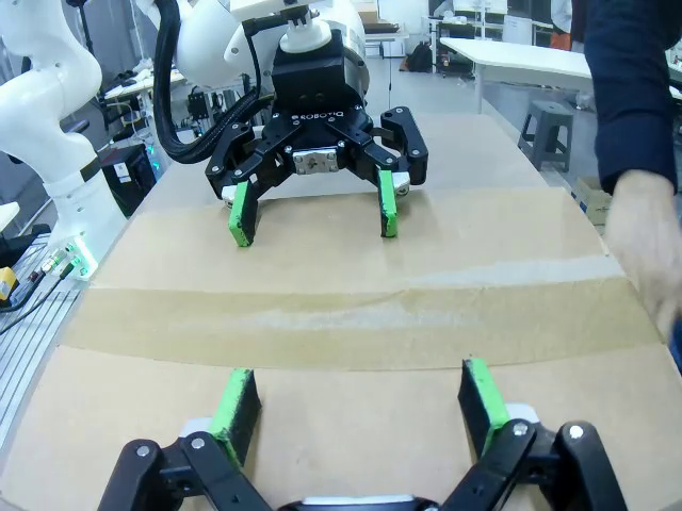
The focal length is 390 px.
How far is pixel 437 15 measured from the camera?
12.651 feet

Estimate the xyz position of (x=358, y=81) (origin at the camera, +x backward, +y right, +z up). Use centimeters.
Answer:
(-27.5, 1.3, 14.3)

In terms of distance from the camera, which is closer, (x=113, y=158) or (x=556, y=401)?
(x=556, y=401)

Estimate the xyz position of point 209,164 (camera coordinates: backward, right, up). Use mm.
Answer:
(-255, -93, 72)

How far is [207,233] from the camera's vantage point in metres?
0.251

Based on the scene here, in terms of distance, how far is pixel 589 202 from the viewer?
5.766ft

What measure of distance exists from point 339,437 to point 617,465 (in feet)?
0.357

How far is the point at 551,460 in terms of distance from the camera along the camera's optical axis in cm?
8.5

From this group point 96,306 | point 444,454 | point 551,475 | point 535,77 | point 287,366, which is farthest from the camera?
point 535,77

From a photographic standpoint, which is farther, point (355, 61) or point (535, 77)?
point (535, 77)

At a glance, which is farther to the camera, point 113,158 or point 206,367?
point 113,158

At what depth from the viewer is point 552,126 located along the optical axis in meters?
2.100

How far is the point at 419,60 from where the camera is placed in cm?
396.2

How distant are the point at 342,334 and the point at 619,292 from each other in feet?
0.520

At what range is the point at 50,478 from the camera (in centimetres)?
11.0

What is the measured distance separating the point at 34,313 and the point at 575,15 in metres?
4.975

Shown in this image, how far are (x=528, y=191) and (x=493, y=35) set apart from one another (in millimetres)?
4937

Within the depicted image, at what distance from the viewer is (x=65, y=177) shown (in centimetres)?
49.3

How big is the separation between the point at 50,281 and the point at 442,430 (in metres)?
0.761

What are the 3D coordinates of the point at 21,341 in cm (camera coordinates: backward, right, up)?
(-49.6, -55.6, -13.1)

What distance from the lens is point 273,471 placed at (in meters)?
0.130

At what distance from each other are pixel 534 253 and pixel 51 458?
0.896ft

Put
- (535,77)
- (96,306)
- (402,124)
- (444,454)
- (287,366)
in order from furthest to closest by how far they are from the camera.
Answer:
(535,77), (402,124), (96,306), (287,366), (444,454)
